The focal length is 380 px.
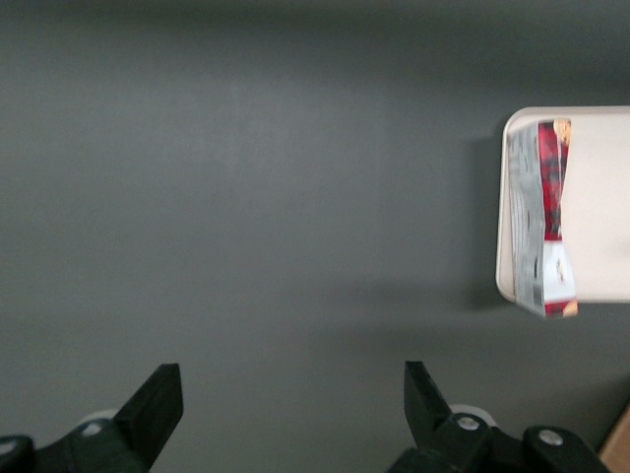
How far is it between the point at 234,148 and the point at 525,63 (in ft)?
1.369

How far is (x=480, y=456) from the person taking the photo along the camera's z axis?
0.091 m

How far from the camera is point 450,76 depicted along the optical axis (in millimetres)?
523

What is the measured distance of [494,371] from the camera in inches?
22.59

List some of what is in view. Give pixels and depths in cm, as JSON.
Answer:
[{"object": "box", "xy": [546, 218], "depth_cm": 46.7}]

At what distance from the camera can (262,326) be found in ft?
1.887

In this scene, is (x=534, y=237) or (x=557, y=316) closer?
(x=534, y=237)

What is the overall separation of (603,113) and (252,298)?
21.92 inches

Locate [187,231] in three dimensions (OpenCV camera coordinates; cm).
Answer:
(-19.1, -1.6, 56.0)

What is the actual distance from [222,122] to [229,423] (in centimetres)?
45.7

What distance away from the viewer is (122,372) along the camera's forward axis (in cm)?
59.1

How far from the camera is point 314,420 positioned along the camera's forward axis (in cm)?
59.2

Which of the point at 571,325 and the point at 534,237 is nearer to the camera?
the point at 534,237

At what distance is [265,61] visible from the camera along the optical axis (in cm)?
52.7

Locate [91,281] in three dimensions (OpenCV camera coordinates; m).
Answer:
(-0.343, 0.060, 0.574)

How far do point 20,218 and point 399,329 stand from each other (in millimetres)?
589

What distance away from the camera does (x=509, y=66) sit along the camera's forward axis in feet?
1.703
